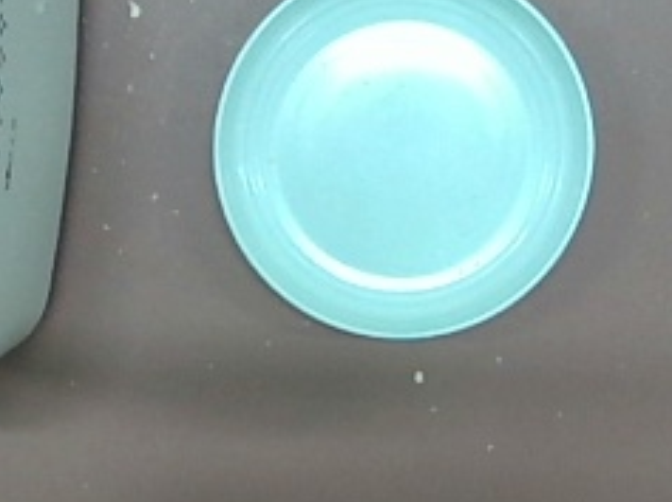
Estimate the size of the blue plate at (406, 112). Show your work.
True size ≈ 19.9 cm
Edges: (269, 283), (538, 14)
Size in pixels = sqrt((538 - 269)^2 + (283 - 14)^2) = 380 px
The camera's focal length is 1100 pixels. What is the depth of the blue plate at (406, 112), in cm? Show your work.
Distance from the camera = focal length * true size / size in pixels = 1100 * 19.9 / 380 = 57.6 cm
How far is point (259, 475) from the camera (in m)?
0.635
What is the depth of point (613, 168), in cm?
60.1
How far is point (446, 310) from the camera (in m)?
0.600
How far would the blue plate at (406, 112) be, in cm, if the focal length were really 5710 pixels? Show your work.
Distance from the camera = focal length * true size / size in pixels = 5710 * 19.9 / 380 = 299.0 cm
